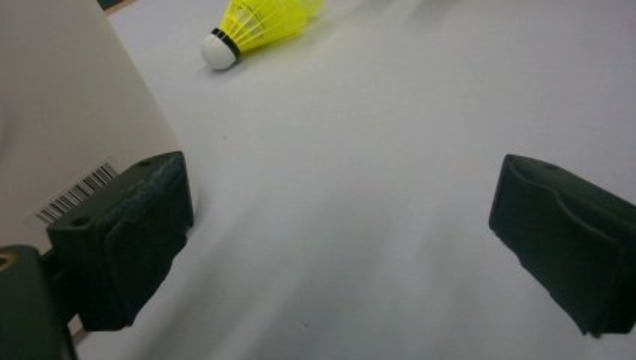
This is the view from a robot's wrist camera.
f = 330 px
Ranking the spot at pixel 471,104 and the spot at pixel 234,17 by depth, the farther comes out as the spot at pixel 234,17.
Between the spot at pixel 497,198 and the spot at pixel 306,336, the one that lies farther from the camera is the spot at pixel 306,336.
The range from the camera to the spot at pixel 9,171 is 8.6 centimetres.
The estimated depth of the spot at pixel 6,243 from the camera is 8.9 centimetres.
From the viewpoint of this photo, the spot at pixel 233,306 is 13.1 centimetres away.
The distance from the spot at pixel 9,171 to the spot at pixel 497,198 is 13.0 centimetres.
